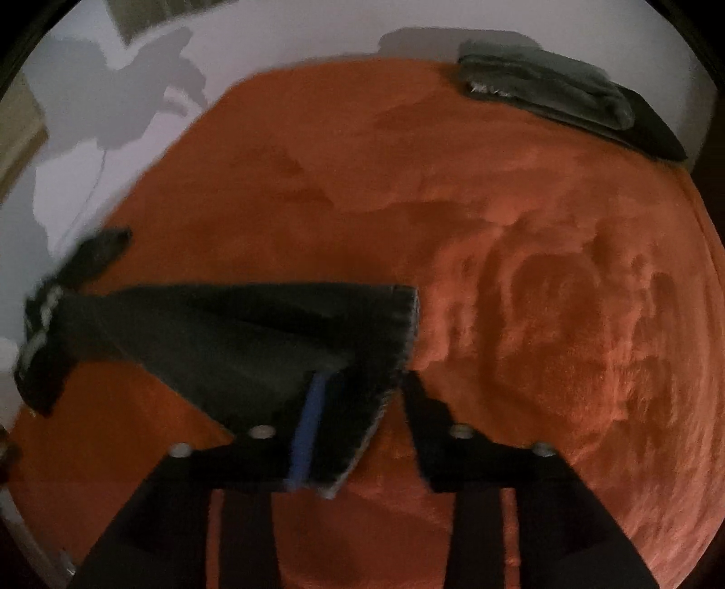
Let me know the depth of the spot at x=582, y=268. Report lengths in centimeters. About 23.5 cm from the camera.
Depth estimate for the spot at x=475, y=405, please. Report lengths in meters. Its depth is about 0.208 m.
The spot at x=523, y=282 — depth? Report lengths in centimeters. Roughly 24.2 cm from the viewpoint.
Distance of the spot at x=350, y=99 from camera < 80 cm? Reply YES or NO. YES
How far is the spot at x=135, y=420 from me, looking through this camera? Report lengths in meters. 0.258 m from the camera.
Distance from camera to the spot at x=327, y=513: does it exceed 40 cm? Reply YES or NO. NO
